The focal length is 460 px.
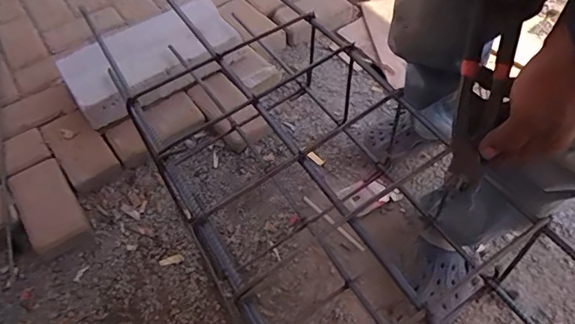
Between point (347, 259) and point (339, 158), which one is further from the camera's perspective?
point (339, 158)

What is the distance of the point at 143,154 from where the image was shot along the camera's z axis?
3.336 ft

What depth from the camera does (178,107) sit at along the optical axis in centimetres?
106.1

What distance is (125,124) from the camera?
1031 mm

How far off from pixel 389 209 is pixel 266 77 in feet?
1.407

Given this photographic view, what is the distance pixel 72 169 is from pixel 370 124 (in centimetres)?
66.6

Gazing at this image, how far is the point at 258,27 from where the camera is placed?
3.950 ft

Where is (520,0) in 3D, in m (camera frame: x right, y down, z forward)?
(0.175, -0.121, 0.343)

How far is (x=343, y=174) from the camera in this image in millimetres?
994

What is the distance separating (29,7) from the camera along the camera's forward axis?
126.2 cm

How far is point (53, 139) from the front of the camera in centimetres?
100.6

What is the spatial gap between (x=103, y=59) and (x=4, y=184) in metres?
0.337

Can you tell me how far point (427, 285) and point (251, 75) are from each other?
23.81 inches

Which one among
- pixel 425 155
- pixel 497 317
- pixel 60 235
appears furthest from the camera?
pixel 425 155

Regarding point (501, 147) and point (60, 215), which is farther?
point (60, 215)

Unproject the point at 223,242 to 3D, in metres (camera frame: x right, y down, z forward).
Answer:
(-0.128, 0.161, 0.911)

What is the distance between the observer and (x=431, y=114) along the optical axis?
895mm

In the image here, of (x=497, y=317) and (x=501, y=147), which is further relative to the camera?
(x=497, y=317)

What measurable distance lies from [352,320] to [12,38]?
1.131 m

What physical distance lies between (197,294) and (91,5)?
2.954 ft

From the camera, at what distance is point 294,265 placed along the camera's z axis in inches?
34.24

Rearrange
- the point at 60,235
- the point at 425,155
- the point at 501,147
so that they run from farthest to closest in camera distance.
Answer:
the point at 425,155 → the point at 60,235 → the point at 501,147

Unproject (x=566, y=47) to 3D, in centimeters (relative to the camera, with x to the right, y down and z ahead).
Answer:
(19.7, -8.1, 32.2)
